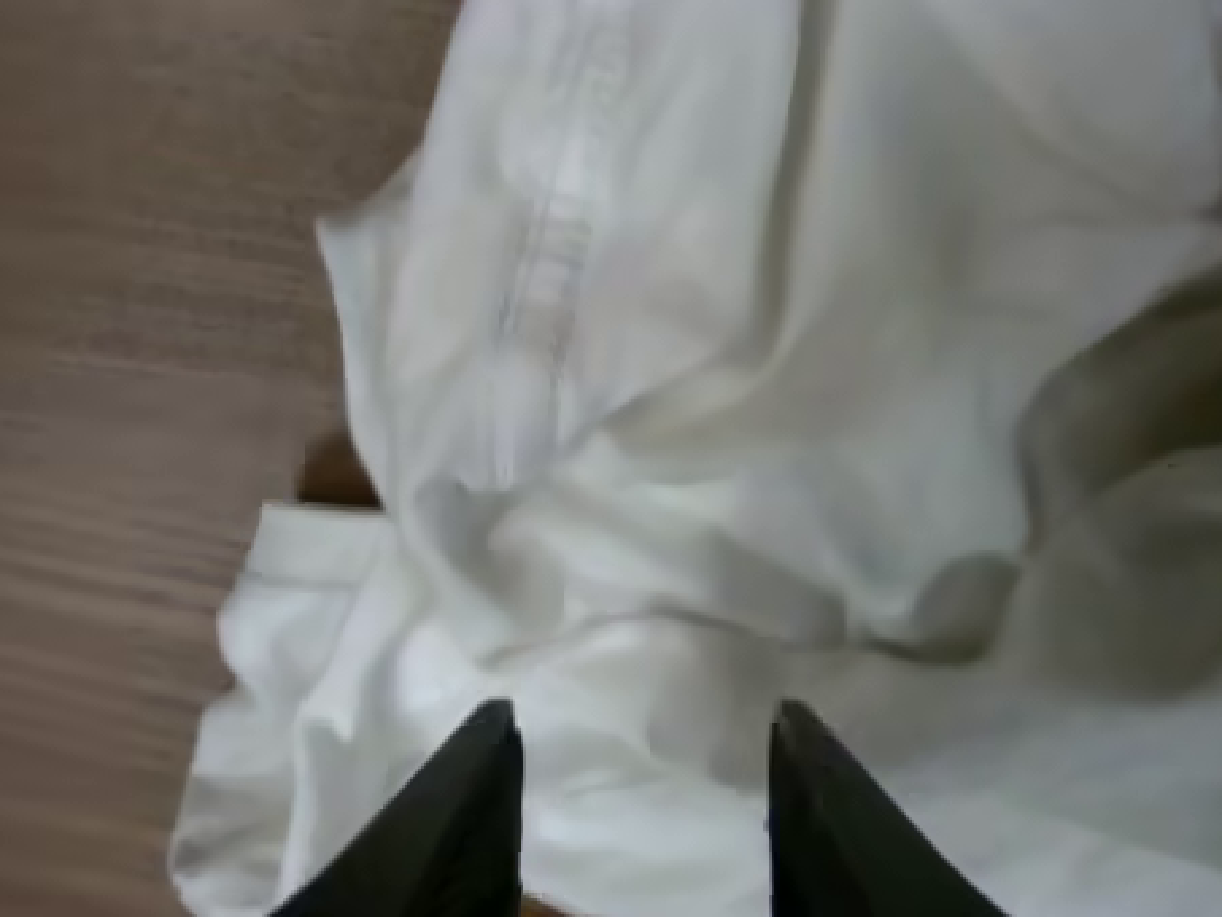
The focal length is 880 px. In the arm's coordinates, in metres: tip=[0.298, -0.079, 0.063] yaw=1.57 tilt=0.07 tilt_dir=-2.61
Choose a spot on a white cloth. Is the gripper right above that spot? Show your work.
White cloth: pixel (654, 257)
Going straight down, the gripper lands at: (656, 542)
Gap right in the image: about -0.001 m
Gap up in the image: about 0.042 m
Image right, in the arm's axes = (cos(yaw), sin(yaw)) = (cos(1.57), sin(1.57)) = (0.001, 1.000)
Image up, in the arm's axes = (-sin(yaw), cos(yaw)) = (-1.000, 0.001)
Move = gap right * image right + gap up * image up = -0.001 * (0.001, 1.000) + 0.042 * (-1.000, 0.001) = (-0.042, -0.001) m
Goal = tip + move = (0.298, -0.079) + (-0.042, -0.001) = (0.256, -0.080) m
Length of the move = sqrt((-0.042)^2 + (-0.001)^2) = 0.042 m
Lined up (within 0.02 m)? 0.042 >= 0.02, so no
